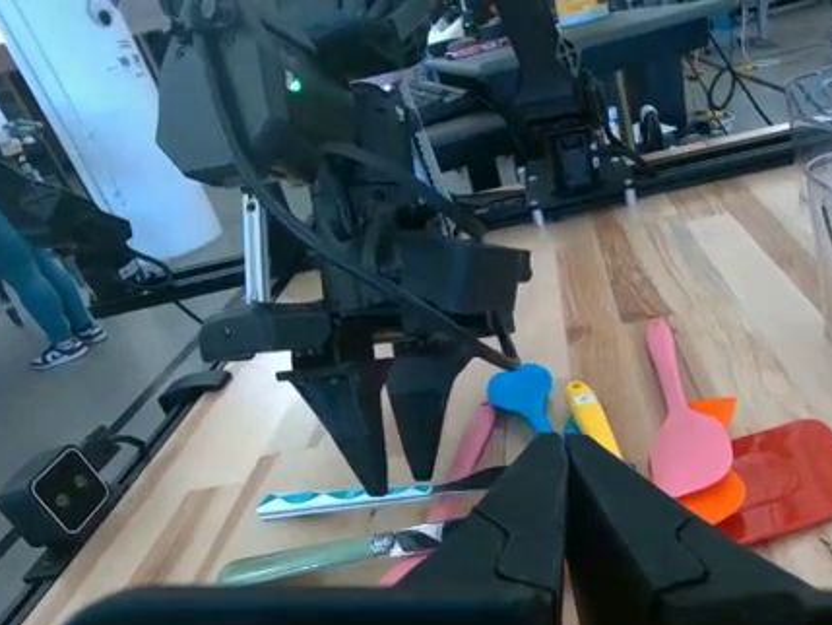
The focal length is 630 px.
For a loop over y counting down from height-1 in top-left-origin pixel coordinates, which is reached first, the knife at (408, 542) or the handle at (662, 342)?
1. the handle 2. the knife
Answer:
2
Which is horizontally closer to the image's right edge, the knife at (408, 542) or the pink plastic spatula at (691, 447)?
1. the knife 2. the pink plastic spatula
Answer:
2
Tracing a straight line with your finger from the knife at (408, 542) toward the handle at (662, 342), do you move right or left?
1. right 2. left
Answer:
1
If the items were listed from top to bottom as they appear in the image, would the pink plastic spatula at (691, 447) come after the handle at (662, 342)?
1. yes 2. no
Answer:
1
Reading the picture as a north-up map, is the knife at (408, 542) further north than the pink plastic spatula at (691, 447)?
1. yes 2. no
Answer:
2
